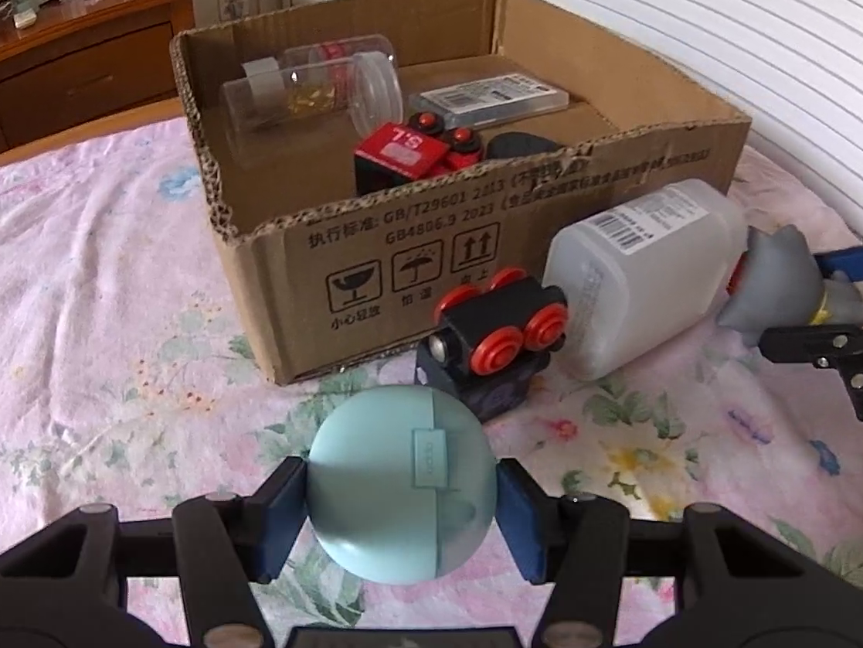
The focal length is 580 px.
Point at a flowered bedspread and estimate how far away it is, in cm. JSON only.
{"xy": [101, 356], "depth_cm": 22.9}
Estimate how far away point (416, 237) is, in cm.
19.3
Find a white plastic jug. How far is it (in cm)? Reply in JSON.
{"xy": [638, 287], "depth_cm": 18.6}
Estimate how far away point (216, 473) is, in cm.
19.6
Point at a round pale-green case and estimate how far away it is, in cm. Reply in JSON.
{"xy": [402, 496], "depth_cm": 13.0}
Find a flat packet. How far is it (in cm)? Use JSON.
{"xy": [491, 101], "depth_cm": 31.9}
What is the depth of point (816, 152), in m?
0.42
